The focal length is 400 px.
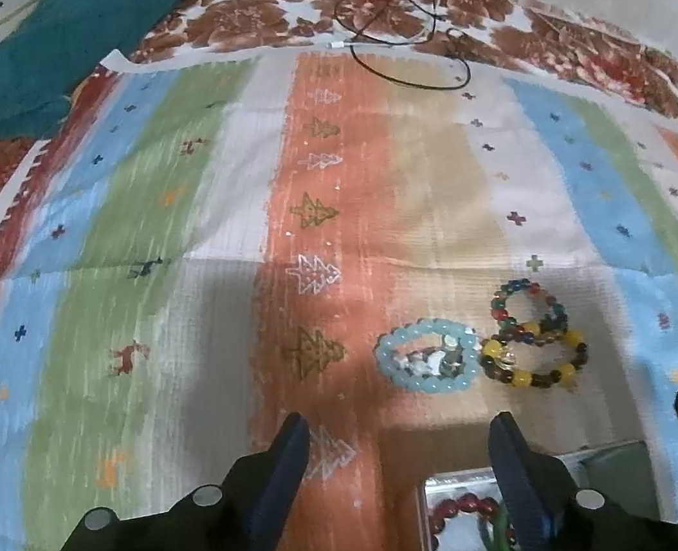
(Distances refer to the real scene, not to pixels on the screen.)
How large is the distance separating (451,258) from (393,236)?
5.2cm

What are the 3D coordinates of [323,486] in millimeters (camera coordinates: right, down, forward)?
(-12, 120, 205)

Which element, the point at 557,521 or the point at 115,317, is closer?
the point at 557,521

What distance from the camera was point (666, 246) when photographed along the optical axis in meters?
0.351

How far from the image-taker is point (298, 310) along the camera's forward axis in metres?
0.282

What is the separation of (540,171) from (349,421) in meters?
0.352

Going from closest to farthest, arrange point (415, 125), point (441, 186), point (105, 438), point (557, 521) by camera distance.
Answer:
point (557, 521) → point (105, 438) → point (441, 186) → point (415, 125)

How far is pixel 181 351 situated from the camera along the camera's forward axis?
259mm

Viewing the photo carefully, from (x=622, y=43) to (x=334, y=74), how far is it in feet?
2.593

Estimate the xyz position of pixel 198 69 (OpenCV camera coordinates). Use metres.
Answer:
(-0.222, -0.316, 0.520)

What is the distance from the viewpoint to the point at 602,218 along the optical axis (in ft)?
1.195

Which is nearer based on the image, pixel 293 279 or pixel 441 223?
pixel 293 279

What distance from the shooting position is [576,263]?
1.051 feet

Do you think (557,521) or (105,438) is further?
(105,438)

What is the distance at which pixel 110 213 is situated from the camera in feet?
1.124

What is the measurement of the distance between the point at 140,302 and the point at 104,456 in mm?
118

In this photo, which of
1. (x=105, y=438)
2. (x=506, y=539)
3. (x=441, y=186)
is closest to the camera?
(x=506, y=539)

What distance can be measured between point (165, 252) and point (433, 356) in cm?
23.1

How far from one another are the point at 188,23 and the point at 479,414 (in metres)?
0.799

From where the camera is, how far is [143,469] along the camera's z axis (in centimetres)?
20.9

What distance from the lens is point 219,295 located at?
0.286 m

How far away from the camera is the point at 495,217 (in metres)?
0.352

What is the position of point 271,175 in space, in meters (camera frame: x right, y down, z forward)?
(-0.065, -0.095, 0.366)
